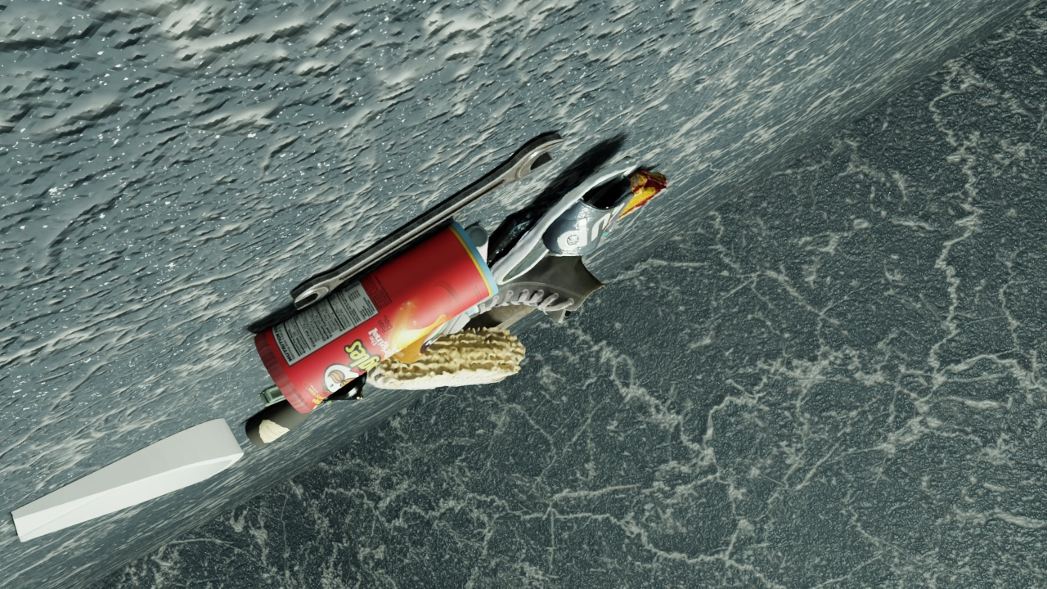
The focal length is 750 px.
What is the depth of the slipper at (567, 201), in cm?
87.6
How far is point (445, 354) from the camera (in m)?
1.097
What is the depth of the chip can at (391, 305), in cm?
70.6
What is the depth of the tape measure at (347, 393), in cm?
128.6
